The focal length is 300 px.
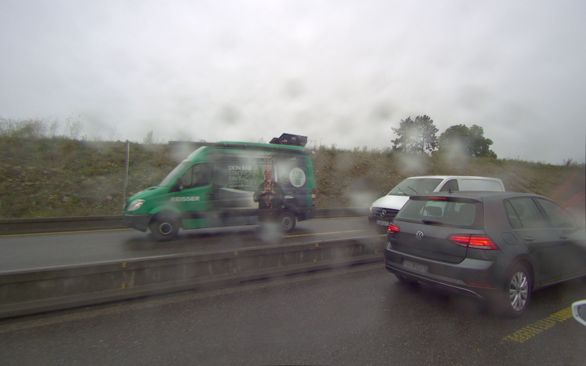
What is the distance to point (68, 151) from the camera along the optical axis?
18.6 metres

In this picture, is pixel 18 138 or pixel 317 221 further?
pixel 18 138

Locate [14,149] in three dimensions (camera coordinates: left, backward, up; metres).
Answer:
(16.11, -17.22, 1.96)

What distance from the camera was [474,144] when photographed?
7700 centimetres

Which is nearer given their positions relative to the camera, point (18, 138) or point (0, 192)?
point (0, 192)

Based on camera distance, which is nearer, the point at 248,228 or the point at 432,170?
the point at 248,228

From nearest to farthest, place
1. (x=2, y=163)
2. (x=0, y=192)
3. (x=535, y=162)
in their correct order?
(x=0, y=192), (x=2, y=163), (x=535, y=162)

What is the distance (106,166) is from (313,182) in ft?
49.3

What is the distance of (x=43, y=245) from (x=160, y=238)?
100 inches

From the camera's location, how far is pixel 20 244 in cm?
719

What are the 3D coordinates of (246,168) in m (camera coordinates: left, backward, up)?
(1.47, -9.10, 0.48)

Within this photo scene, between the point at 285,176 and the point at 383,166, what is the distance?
24.8 m

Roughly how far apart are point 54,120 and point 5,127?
3008 millimetres

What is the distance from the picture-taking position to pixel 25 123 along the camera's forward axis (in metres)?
19.1

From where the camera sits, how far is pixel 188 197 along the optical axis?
27.4 ft

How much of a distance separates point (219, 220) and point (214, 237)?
1.57 feet

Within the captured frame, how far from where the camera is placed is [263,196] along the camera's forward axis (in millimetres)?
9371

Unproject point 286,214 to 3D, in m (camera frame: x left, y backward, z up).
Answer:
(0.30, -9.73, -0.91)

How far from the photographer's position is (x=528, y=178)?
42789 millimetres

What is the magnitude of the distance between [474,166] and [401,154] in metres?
12.0

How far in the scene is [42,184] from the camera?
15.7 meters

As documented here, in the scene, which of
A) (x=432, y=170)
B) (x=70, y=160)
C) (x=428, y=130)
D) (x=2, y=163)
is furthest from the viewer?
(x=428, y=130)

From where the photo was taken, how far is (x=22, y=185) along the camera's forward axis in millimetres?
15073
